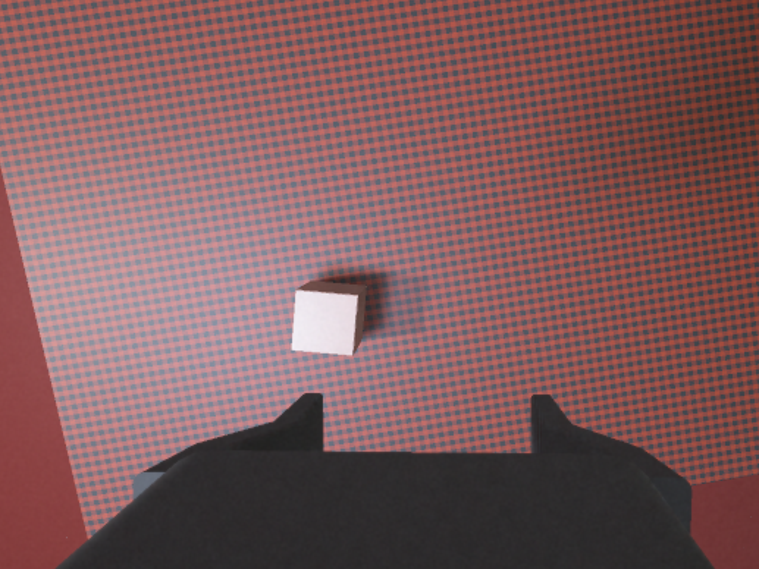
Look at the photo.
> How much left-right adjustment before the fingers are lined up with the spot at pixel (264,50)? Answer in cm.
About 15 cm to the left, I think.
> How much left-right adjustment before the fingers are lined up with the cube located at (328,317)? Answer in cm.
About 9 cm to the left, I think.
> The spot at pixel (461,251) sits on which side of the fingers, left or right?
Confirmed: right.
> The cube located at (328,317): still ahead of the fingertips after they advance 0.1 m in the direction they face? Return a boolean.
True
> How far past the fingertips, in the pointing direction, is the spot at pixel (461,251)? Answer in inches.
The spot at pixel (461,251): 11 in.
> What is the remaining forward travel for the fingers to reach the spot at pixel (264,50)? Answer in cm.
The spot at pixel (264,50): 26 cm.
